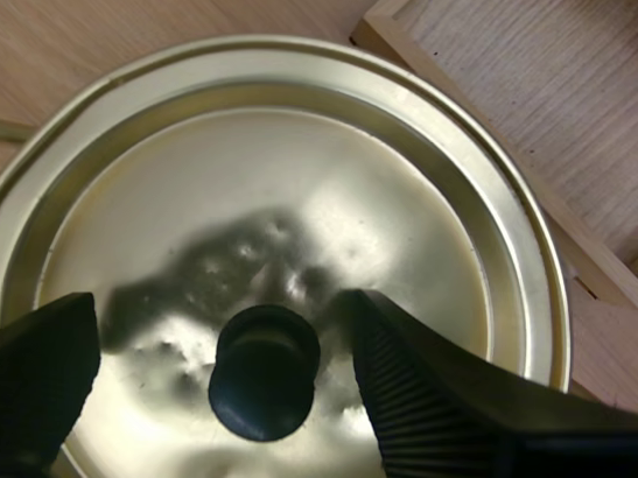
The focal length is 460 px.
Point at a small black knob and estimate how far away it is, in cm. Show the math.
Position in the image: (263, 371)
Edges: (214, 364), (314, 381)
Size in pixels = sqrt((314 - 214)^2 + (381 - 364)^2) = 101 px
Actual size: about 2.1 cm
Depth = focal length * actual size / size in pixels = 460 * 2.1 / 101 = 9.6 cm
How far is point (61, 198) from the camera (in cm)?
12.7
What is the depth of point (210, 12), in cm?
19.9
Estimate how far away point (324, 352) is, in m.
0.121
